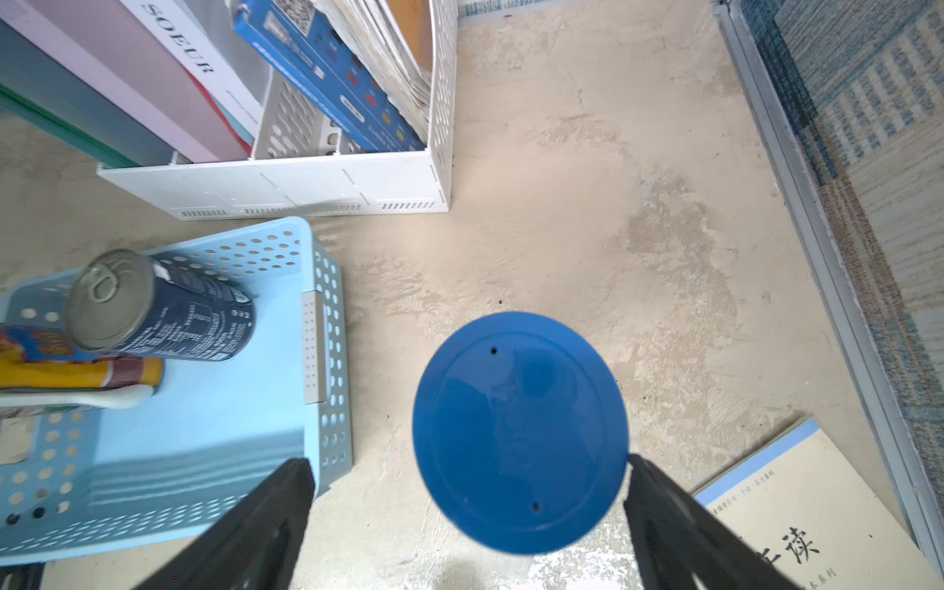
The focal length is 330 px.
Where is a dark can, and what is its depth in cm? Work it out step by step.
Position in the image: (142, 308)
Endpoints: (155, 357), (164, 265)
Size in the image = sqrt((164 - 155)^2 + (357 - 265)^2) = 92 px
Real size: about 7.2 cm
Depth = focal length * real size / size in the image = 330 * 7.2 / 92 = 25.8 cm
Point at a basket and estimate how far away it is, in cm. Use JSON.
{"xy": [135, 476], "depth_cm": 32.4}
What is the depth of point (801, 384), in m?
0.28
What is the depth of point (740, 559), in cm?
6.1
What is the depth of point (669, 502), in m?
0.08
